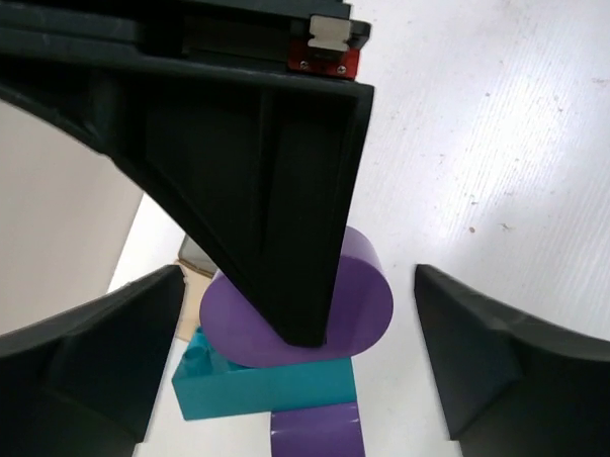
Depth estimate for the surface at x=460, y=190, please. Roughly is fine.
about 36 cm
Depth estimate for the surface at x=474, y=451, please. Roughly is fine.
about 9 cm
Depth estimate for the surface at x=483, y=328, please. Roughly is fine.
about 9 cm
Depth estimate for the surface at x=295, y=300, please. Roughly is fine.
about 12 cm
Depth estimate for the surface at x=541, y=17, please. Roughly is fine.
about 35 cm
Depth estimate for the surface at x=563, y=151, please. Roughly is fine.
about 32 cm
